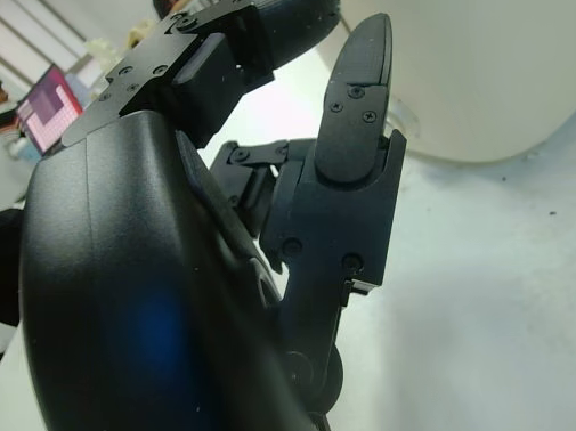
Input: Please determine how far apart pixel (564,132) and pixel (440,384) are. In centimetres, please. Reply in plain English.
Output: A string stretched from pixel (564,132) to pixel (440,384) would measure 7.9 centimetres.
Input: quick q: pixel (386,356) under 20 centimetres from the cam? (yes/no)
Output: Yes
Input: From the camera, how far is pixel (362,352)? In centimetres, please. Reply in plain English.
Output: The depth of pixel (362,352) is 9.6 centimetres.
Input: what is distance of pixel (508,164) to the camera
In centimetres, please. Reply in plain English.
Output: Relative to the camera, pixel (508,164) sits at a depth of 10.3 centimetres.
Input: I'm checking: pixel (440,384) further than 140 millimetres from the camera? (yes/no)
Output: No
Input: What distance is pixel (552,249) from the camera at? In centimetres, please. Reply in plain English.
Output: Pixel (552,249) lies at roughly 8.3 centimetres from the camera.
